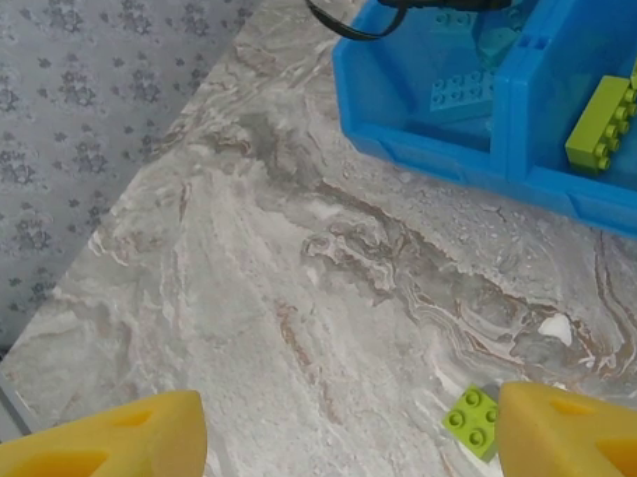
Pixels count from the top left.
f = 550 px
> Which vertical line of a 3x3 composition grid lies farther from the long lime green brick near 598,133: right or left?
left
> Would someone who claims the small square lime green brick near 471,420 lies right of the image centre be mistaken?
no
> If the gripper is at the image centre, which way, left or right, must it move in the image to reach the small square lime green brick near 471,420?
right
> Cropping away the lower part of the picture bit by bit, which of the small square lime green brick near 471,420 or the long lime green brick near 598,133 is the last to remain?
the long lime green brick
